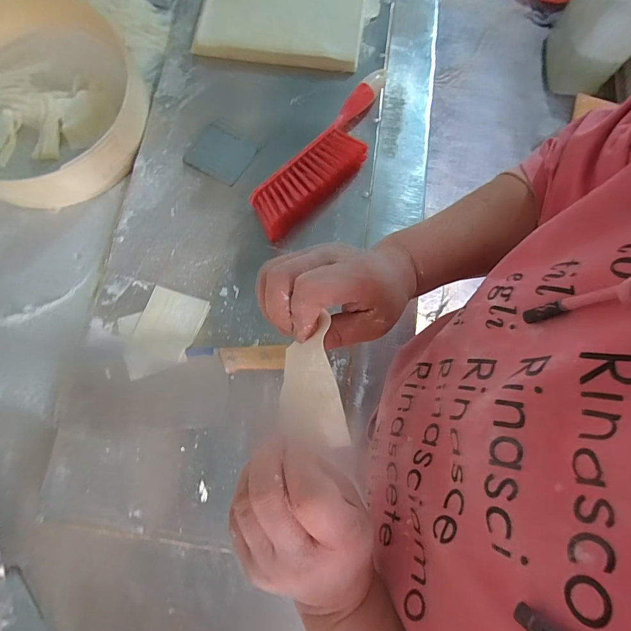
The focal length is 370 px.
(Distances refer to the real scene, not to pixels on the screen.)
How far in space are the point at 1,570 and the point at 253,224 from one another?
51.0 centimetres

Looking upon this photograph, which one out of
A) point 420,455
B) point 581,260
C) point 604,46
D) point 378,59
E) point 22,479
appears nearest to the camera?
point 581,260

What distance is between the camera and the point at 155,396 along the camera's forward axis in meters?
0.460

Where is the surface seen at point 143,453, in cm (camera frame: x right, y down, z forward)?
(-21.0, 16.9, 45.2)

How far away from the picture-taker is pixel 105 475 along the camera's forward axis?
446mm

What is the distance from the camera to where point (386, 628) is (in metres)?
0.218

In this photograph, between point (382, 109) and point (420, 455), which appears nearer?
point (420, 455)

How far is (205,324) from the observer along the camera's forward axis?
489mm

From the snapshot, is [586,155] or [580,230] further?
[586,155]

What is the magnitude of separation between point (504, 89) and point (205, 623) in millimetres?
2232

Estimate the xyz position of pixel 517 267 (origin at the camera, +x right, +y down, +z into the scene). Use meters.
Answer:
(0.127, -0.030, 0.232)

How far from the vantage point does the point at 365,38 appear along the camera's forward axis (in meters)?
0.623

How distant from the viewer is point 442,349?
0.870 ft

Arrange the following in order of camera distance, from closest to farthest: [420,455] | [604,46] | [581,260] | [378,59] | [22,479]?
[581,260] → [420,455] → [22,479] → [378,59] → [604,46]

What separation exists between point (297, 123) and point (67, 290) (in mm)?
418

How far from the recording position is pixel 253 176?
0.552 m

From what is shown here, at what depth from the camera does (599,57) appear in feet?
5.320

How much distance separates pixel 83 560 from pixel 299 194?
0.517 meters

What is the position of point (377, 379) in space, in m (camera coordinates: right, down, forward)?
(0.083, 0.086, 0.497)

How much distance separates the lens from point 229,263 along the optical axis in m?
0.508

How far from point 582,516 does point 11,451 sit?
590 millimetres

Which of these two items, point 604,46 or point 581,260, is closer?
point 581,260

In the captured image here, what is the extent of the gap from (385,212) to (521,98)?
1.719m
